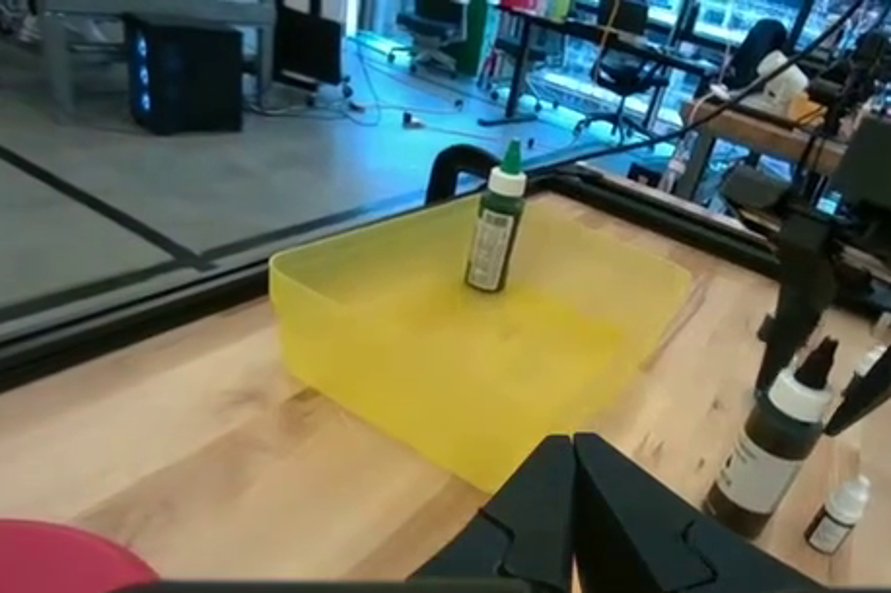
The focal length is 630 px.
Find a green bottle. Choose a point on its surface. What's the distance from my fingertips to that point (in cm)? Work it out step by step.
Where the fingertips would meet: pixel (576, 466), depth ≈ 11.0 cm
Green bottle: pixel (502, 203), depth ≈ 48.1 cm
Forward = object depth − fingertip depth = 48.1 − 11.0 = 37.1 cm
Right of the fingertips ≈ -2.1 cm
Down from the fingertips ≈ -13.6 cm
Straight-line distance = √(forward² + right² + down²) = √(37.1² + (-2.1)² + (-13.6)²) = 39.6 cm
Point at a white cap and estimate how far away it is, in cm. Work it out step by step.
Pixel: (849, 498)
Opposite edges: (835, 517), (869, 483)
Apparent size = √((869 − 835)² + (517 − 483)²) = 48 px
Actual size ≈ 2.6 cm
Distance = focal length × actual size / apparent size = 630 × 2.6 / 48 = 34.1 cm
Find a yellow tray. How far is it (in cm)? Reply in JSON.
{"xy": [537, 358], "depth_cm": 44.9}
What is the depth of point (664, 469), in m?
0.376
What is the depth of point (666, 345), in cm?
51.3
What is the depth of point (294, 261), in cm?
36.5
